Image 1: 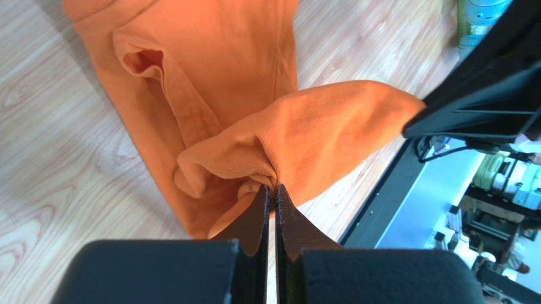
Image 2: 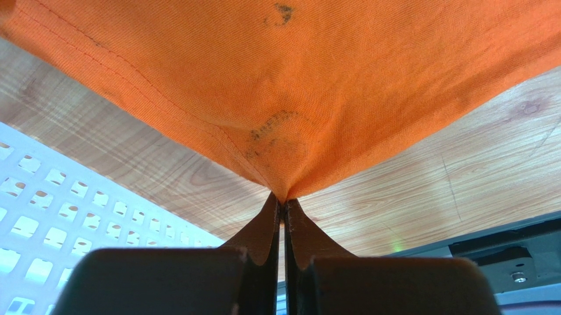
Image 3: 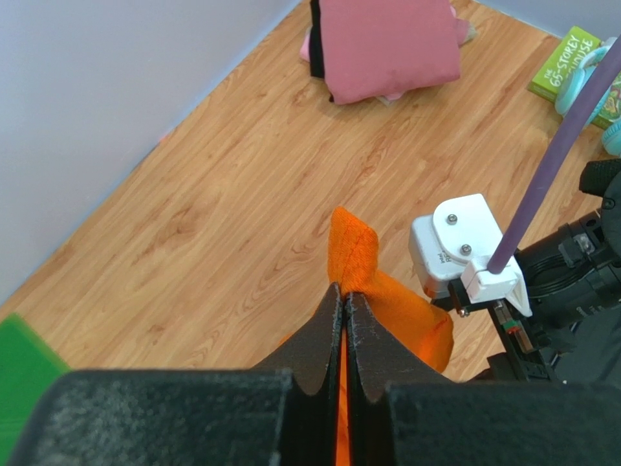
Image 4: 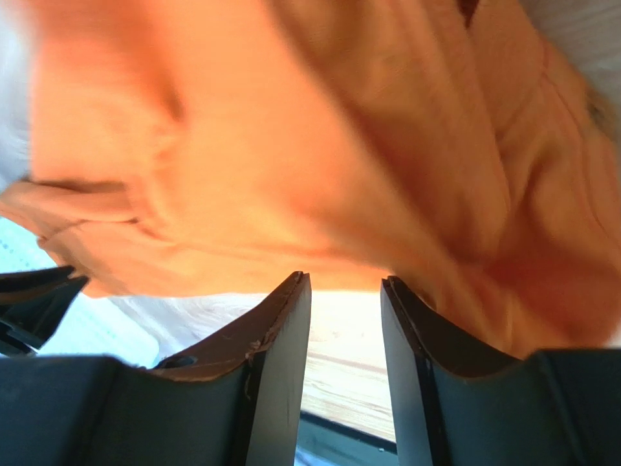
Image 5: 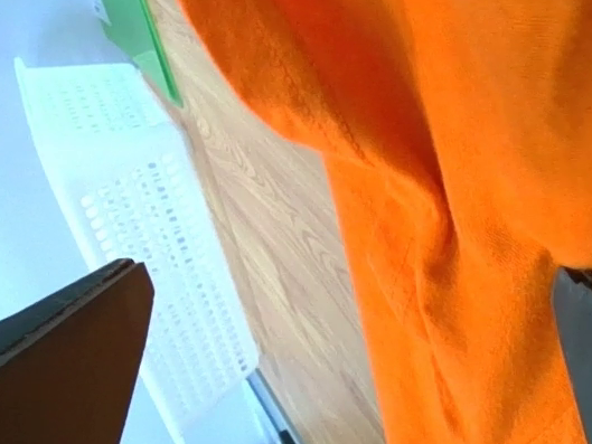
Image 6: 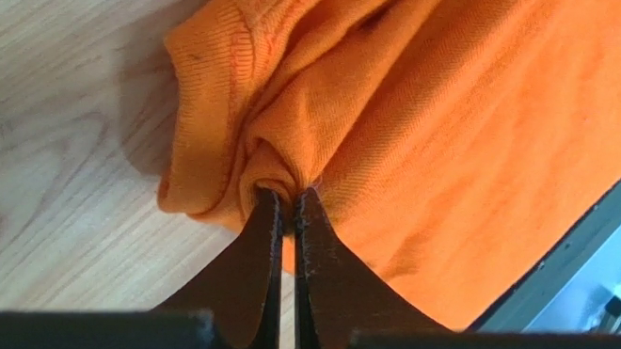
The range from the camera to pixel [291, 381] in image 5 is 63 centimeters.
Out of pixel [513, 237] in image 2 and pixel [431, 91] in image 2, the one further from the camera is pixel [513, 237] in image 2.
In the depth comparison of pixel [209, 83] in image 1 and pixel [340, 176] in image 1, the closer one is pixel [340, 176] in image 1.
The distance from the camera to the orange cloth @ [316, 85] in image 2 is 12 centimeters.
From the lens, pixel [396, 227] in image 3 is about 65 centimeters away.
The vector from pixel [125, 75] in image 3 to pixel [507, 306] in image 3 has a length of 65 centimeters.
